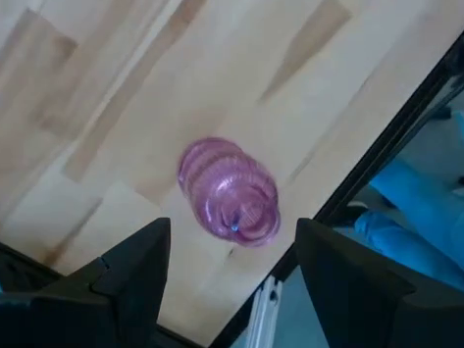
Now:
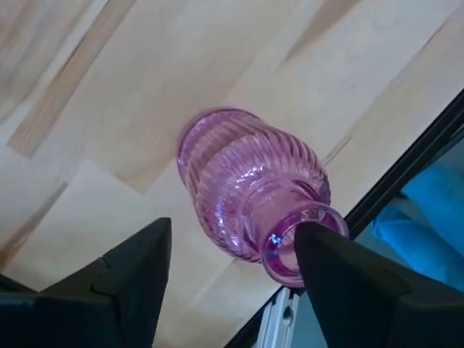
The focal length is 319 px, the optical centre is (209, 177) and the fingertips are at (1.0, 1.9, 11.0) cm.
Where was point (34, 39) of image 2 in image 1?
[82, 98]
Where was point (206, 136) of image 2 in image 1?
[197, 159]
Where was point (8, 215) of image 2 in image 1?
[59, 224]
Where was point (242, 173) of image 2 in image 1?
[219, 183]
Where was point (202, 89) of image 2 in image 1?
[198, 126]
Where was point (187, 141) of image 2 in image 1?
[185, 163]
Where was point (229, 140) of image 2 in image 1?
[211, 162]
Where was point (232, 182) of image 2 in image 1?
[214, 190]
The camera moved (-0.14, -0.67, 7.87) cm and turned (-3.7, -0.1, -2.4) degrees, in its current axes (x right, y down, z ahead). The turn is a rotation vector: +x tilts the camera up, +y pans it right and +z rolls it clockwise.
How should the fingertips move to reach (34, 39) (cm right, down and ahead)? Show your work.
Same point in image 1: (82, 98)
Lens distortion: small
Without the rotation = (82, 98) rotated by (3.7, 0.1, 2.4) degrees = (84, 70)
Shift in x = 84 − 34 = 50 px
Pixels from centre = 84 − 209 = -125 px
Depth = (focal length × move right − pixels from centre × move ahead) / shift = (319 × (-0.14) − (-125) × 7.87) / 50 = (-44.66 − (-983.75)) / 50 = 939.09 / 50 = 18.8 cm
Right of the camera = (x − centre x) × depth / focal length = (34 − 209) × 18.8 / 319 = -10.3 cm
Down from the camera = (y − centre y) × depth / focal length = (39 − 177) × 18.8 / 319 = -8.1 cm
From the fingertips = (right, down, depth) − fingertips = (-10.3, -8.1, 18.8) − (1.0, 1.9, 11.0) = (-11.3, -10.0, 7.8) cm
Would closing now pinch that exact spot? no
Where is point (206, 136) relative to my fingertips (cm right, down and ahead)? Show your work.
Same point in image 1: (197, 159)
Lens distortion: small
Without the rotation = (197, 159) rotated by (3.7, 0.1, 2.4) degrees = (199, 138)
Shift in x = 199 − 206 = -7 px, too small to triangulate
Depth by eye ≈ 17.6 cm
Right of the camera = (x − centre x) × depth / focal length = (206 − 209) × 17.6 / 319 = -0.2 cm
Down from the camera = (y − centre y) × depth / focal length = (136 − 177) × 17.6 / 319 = -2.3 cm
From the fingertips = (right, down, depth) − fingertips = (-0.2, -2.3, 17.6) − (1.0, 1.9, 11.0) = (-1.2, -4.2, 6.6) cm
Would closing now pinch that exact spot? no
